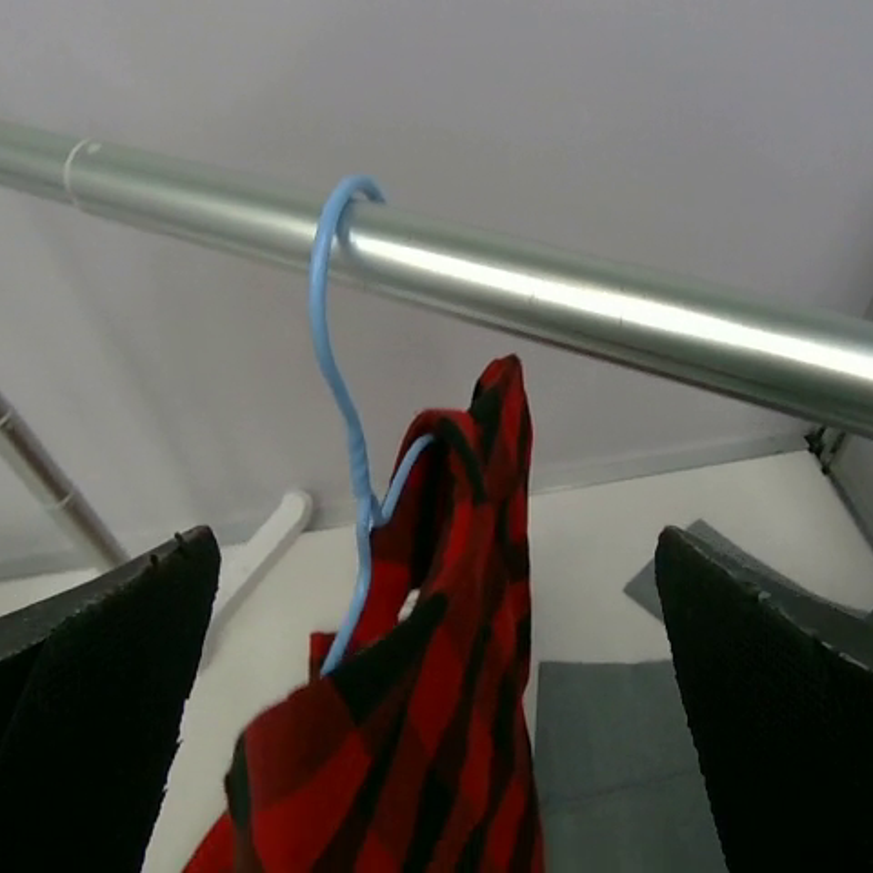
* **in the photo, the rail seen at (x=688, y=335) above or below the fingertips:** above
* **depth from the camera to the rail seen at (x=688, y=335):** 13.2 centimeters
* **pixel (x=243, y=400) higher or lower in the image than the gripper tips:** higher
